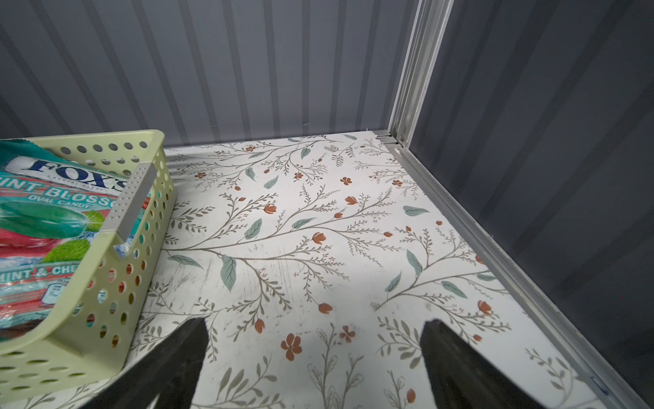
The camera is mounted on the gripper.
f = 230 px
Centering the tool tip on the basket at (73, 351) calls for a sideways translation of fourteen centimetres left.
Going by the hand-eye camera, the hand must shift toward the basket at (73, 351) down.
